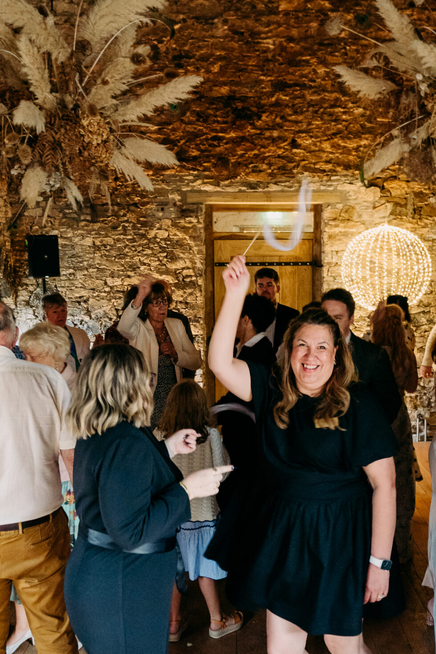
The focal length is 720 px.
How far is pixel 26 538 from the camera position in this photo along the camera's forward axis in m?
2.50

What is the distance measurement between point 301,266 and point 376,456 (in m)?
5.95

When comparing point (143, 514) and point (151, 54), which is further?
point (151, 54)

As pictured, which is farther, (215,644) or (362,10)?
(362,10)

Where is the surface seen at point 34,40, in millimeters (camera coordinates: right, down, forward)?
(-938, -1467, 3746)

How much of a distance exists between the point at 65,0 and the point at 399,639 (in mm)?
7121

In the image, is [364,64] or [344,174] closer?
[364,64]

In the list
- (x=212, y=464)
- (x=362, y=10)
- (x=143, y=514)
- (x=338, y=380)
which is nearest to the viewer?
(x=143, y=514)

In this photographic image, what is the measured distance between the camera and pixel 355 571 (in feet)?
7.97

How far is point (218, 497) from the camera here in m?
3.43

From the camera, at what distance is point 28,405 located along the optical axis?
2.53 m

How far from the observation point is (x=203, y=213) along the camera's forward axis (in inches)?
314

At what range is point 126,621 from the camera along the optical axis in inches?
80.0

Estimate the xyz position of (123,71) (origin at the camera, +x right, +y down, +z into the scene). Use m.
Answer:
(-0.51, -1.38, 3.93)

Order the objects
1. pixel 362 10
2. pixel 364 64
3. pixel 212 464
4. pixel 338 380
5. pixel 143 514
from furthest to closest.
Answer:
pixel 362 10 → pixel 364 64 → pixel 212 464 → pixel 338 380 → pixel 143 514

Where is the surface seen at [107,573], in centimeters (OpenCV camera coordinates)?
(-31, 69, 203)

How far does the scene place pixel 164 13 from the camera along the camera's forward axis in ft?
25.1

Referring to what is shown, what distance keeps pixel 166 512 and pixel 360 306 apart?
5986 millimetres

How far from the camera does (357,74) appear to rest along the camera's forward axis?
4.06 metres

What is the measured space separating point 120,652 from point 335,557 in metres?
0.79

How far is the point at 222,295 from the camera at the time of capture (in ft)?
27.0

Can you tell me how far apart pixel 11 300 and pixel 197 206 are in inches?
90.0

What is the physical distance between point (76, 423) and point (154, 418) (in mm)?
3040
